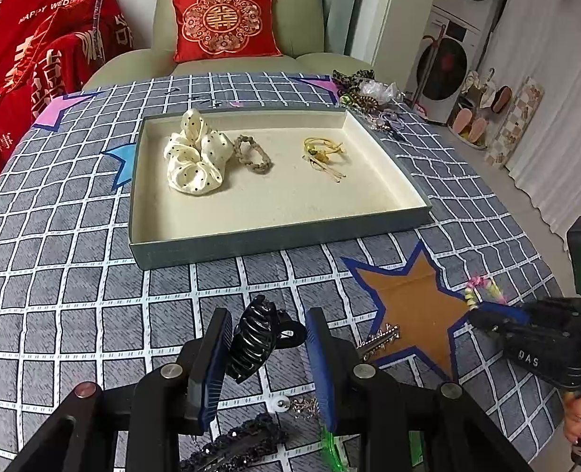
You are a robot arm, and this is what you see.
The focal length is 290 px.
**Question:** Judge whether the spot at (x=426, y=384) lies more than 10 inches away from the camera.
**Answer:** No.

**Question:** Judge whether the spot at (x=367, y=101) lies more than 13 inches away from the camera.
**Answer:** Yes.

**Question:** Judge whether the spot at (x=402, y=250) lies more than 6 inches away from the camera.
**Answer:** Yes.

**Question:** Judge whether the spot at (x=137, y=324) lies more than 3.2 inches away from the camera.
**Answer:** Yes.

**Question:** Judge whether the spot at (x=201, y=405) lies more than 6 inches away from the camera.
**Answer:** No.

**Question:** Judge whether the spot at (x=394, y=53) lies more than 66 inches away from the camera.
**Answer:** No.

